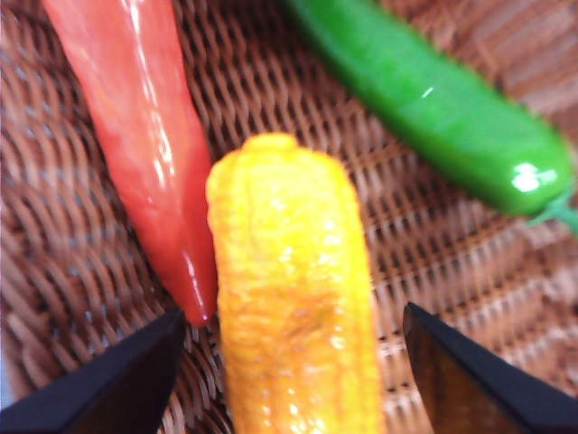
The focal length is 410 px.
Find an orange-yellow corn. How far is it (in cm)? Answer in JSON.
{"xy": [290, 299], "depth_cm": 11.1}
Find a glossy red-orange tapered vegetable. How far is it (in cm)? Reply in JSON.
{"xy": [145, 146], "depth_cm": 13.2}
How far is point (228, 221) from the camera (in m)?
0.116
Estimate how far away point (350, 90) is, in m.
0.152
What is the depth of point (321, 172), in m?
0.118
